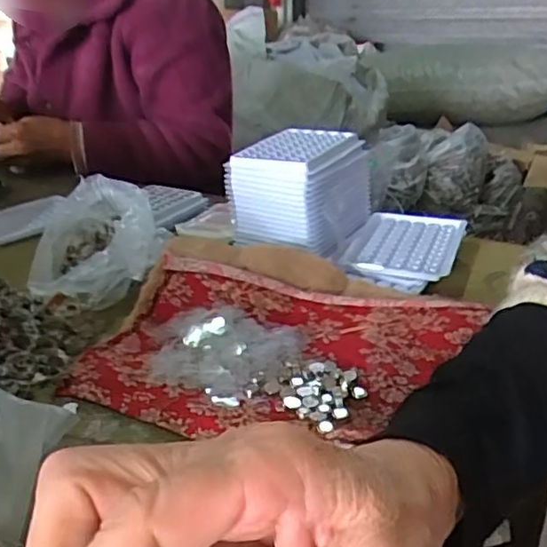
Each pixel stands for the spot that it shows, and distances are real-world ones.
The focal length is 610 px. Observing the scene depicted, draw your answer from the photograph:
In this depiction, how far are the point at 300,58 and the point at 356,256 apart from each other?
5.536ft

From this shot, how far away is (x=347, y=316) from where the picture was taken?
1.645ft

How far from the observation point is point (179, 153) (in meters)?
1.021

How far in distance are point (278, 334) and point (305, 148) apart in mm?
215

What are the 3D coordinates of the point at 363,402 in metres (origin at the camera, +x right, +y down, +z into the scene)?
(0.060, 0.086, 0.410)

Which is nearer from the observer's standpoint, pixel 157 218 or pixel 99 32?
pixel 157 218

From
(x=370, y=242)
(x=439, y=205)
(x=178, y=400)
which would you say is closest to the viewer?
(x=178, y=400)

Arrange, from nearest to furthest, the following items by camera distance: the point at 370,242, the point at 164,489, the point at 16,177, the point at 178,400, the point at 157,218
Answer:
the point at 164,489 → the point at 178,400 → the point at 370,242 → the point at 157,218 → the point at 16,177

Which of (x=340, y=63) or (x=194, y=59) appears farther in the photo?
(x=340, y=63)

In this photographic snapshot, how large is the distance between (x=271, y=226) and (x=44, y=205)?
364 mm

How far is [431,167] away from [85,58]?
102.7cm

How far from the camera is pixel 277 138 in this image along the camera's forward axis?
0.636 m

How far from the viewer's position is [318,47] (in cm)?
209.5

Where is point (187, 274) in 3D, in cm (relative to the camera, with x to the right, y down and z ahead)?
(-7.2, 0.1, 51.7)

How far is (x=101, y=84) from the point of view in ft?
3.716

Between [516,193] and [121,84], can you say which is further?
[516,193]

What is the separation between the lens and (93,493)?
0.163m

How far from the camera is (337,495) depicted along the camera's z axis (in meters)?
0.167

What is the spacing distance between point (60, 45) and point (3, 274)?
497mm

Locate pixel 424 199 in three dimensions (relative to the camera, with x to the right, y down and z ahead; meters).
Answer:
(0.411, -0.202, 1.679)

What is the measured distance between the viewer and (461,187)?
1.671 m

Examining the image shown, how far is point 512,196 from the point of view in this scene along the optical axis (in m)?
1.787

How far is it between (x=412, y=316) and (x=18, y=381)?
305 mm
